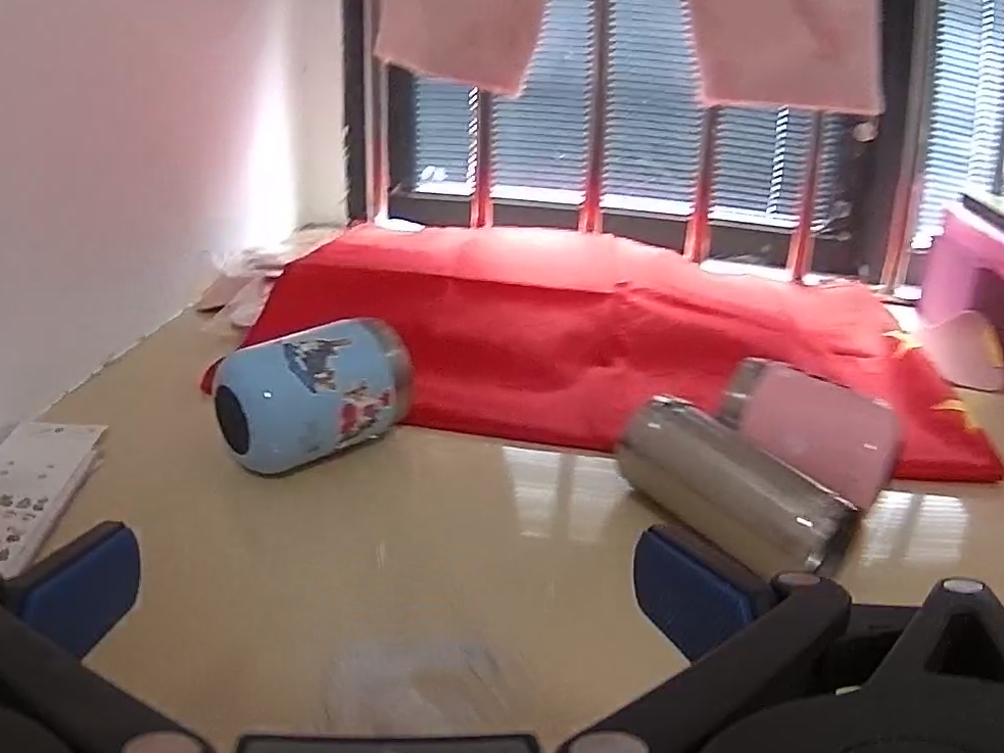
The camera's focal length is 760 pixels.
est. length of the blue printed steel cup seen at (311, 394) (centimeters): 13
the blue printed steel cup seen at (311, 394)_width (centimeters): 8
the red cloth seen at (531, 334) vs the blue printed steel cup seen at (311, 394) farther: red cloth
